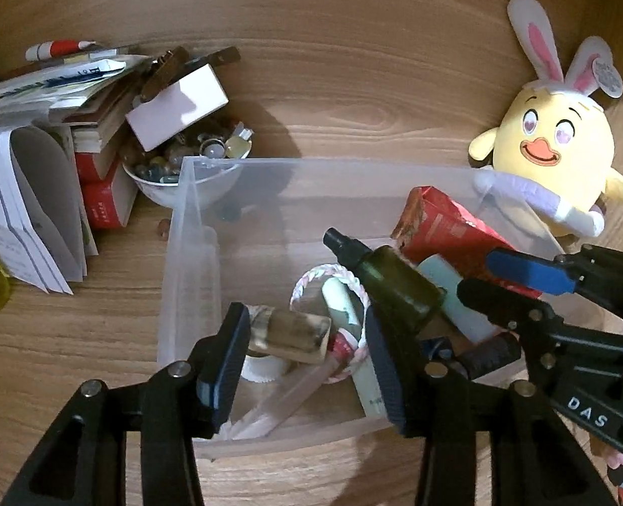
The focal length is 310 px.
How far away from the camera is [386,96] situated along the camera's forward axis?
0.29 metres

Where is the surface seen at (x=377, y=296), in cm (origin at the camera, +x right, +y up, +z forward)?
(4.0, -2.7, 18.5)

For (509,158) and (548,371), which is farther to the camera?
(509,158)

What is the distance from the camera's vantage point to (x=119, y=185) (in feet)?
0.66

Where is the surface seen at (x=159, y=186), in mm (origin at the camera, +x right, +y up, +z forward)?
(-108, 46, 195)

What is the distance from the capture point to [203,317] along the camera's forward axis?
0.16 meters

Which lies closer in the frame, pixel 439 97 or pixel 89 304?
pixel 89 304

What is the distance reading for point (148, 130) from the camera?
7.40 inches

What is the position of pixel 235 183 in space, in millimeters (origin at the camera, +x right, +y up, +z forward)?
(-49, 44, 192)

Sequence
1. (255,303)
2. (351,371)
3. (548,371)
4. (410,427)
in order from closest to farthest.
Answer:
1. (410,427)
2. (548,371)
3. (351,371)
4. (255,303)

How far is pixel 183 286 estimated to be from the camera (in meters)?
0.13

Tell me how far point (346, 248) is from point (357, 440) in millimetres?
124

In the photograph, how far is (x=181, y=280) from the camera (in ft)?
0.41

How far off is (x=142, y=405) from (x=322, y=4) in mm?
299

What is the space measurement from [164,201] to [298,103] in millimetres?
159

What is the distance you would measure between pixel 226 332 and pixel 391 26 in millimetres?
294

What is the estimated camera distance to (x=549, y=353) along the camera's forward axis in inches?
3.65

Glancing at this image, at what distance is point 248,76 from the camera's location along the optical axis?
0.808ft

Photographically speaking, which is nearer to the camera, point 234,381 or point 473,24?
point 234,381

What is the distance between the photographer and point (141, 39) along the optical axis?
19.1 centimetres

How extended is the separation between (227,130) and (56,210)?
15.0cm

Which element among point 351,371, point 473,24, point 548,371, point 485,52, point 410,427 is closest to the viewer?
point 410,427

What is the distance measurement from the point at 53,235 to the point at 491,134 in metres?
0.45
